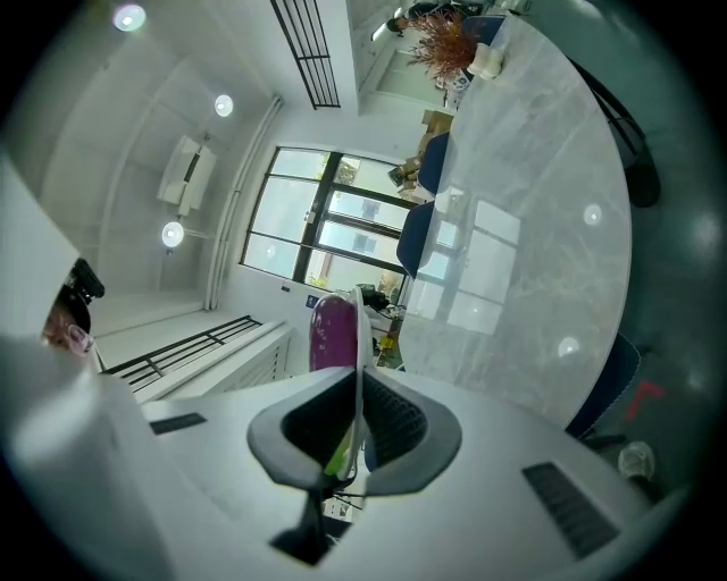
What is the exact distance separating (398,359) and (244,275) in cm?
423.3

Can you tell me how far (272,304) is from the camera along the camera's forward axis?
4.041 meters

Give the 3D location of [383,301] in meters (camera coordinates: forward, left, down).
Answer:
(3.330, -0.432, 0.297)

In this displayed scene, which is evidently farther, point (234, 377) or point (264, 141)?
point (264, 141)

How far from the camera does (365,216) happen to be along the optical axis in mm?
4021

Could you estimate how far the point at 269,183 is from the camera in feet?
13.396

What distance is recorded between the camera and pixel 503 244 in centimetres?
23.0

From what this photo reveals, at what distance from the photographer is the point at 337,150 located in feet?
12.271

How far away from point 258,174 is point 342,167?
229.7 cm

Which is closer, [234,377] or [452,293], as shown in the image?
[452,293]

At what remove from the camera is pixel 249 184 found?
3719 mm

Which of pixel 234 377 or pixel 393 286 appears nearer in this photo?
pixel 234 377

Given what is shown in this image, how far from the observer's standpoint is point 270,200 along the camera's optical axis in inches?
161.98

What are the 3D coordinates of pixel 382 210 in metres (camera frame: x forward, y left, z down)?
(3.970, -0.510, -1.843)

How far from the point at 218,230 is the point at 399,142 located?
497.5cm

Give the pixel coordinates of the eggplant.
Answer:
[333, 331]

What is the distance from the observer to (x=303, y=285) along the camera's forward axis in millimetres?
3961

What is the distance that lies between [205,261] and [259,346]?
10.085 feet
